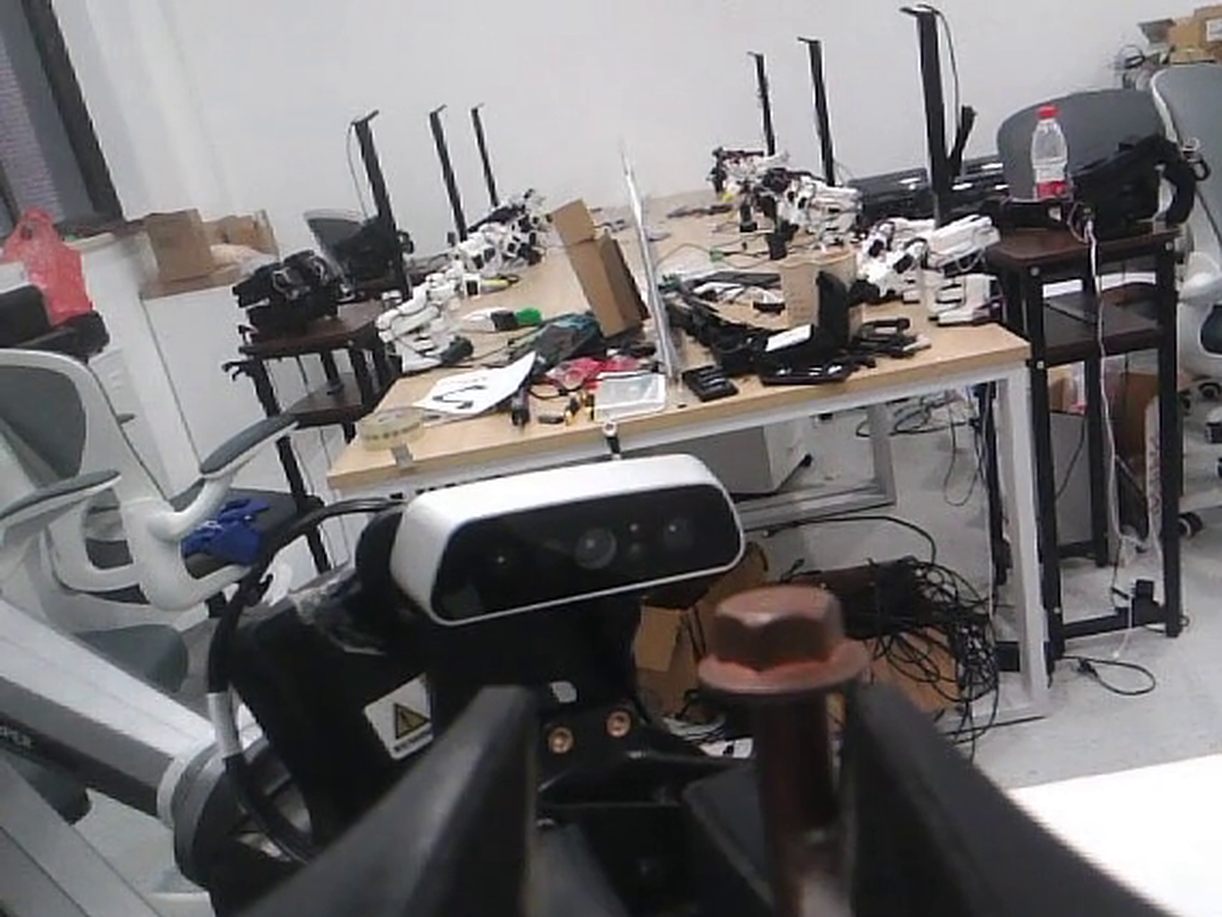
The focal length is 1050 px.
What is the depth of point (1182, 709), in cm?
195.3
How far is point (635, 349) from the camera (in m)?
2.132
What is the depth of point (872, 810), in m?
0.104
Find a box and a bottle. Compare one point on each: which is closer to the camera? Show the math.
Box: pixel (179, 237), depth: about 376.0 cm
Bottle: pixel (1048, 140), depth: about 212.6 cm
Compare the depths: 212.6 < 376.0
Answer: bottle
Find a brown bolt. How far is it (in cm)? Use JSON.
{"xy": [782, 657], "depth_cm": 11.9}
